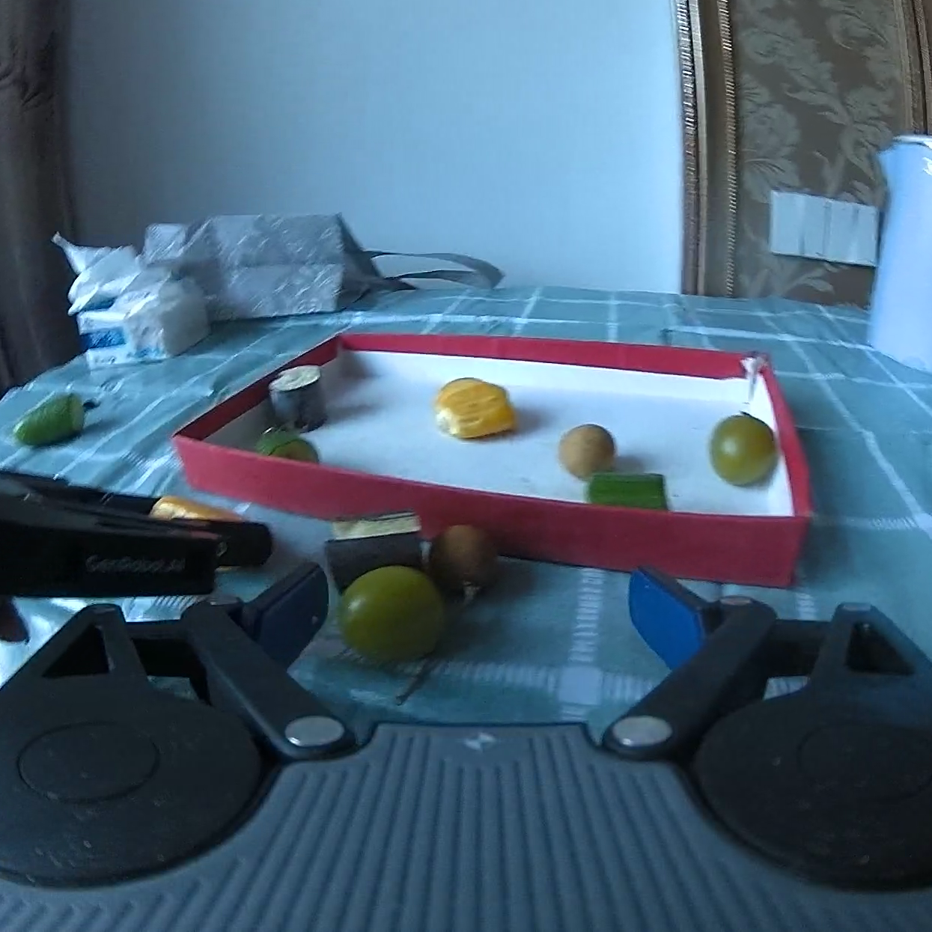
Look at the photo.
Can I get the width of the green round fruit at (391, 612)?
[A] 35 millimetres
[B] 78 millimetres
[A] 35 millimetres
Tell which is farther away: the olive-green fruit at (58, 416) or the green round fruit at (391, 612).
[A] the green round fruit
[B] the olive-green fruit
[B] the olive-green fruit
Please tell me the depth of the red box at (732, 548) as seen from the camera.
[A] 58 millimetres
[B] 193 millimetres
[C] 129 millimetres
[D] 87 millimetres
[B] 193 millimetres
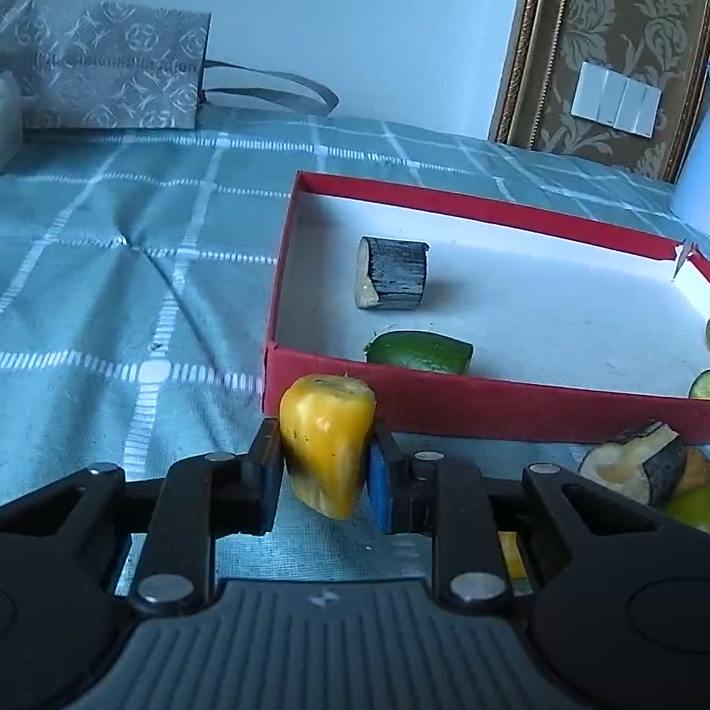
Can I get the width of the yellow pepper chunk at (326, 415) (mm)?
21 millimetres
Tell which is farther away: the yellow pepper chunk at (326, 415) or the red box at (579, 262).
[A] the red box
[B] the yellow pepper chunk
[A] the red box
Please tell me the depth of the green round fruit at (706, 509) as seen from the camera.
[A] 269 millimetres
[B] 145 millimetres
[B] 145 millimetres
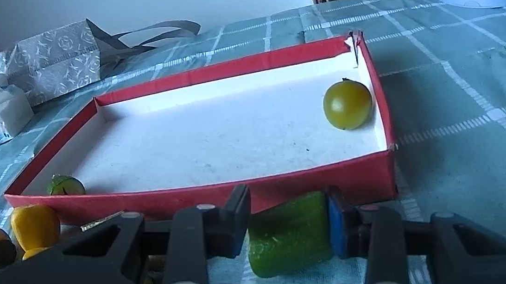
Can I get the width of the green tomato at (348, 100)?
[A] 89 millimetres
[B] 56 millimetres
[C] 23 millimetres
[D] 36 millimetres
[D] 36 millimetres
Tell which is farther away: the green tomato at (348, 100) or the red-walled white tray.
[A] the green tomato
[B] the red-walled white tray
[B] the red-walled white tray
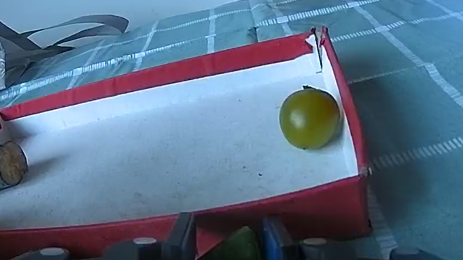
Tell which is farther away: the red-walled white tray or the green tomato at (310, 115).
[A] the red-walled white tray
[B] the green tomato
[A] the red-walled white tray
